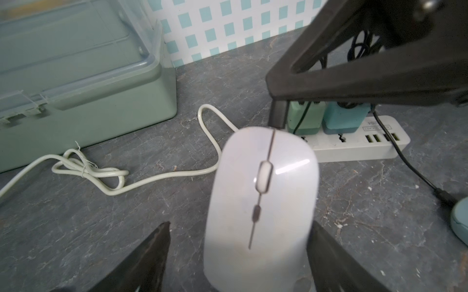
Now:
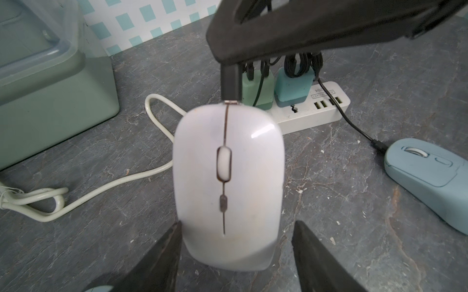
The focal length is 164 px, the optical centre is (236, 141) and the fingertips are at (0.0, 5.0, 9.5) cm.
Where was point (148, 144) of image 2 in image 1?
[195, 147]
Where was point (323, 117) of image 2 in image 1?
[374, 152]
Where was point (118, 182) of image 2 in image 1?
[166, 175]
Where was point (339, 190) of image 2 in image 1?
[387, 236]
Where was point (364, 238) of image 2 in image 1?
out of view
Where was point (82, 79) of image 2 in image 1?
[156, 85]
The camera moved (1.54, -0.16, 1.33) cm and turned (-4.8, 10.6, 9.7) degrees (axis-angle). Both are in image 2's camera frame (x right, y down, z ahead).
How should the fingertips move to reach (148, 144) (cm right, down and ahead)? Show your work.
Same point in image 1: (195, 147)
Lens distortion: small
With the camera's turn undone = (195, 147) rotated by (4.8, -10.6, -9.7) degrees = (162, 143)
Parallax in x = 162 − 148 = 14 px
Pixels from centre = 162 − 236 = -74 px
Depth = (focal length × move right − pixels from centre × move ahead) / parallax = (164 × 1.54 − (-74) × 1.33) / 14 = (252.56 − (-98.42)) / 14 = 350.98 / 14 = 25.1 cm
Right of the camera = (x − centre x) × depth / focal length = (148 − 236) × 25.1 / 164 = -13.5 cm
Down from the camera = (y − centre y) × depth / focal length = (144 − 141) × 25.1 / 164 = 0.5 cm
From the fingertips = (right, down, depth) − fingertips = (-13.5, 0.5, 25.1) − (0.0, 5.0, 9.5) = (-13.5, -4.5, 15.6) cm
Between the fingers? no
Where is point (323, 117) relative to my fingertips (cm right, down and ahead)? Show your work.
Same point in image 1: (374, 152)
Lens distortion: small
With the camera's turn undone = (374, 152) rotated by (4.8, -10.6, -9.7) degrees = (328, 120)
Parallax in x = 328 − 323 = 5 px, too small to triangulate
Estimated depth ≈ 23.1 cm
Right of the camera ≈ 12.3 cm
Down from the camera ≈ -3.1 cm
From the fingertips = (right, down, depth) − fingertips = (12.3, -3.1, 23.1) − (0.0, 5.0, 9.5) = (12.3, -8.1, 13.6) cm
Between the fingers? no
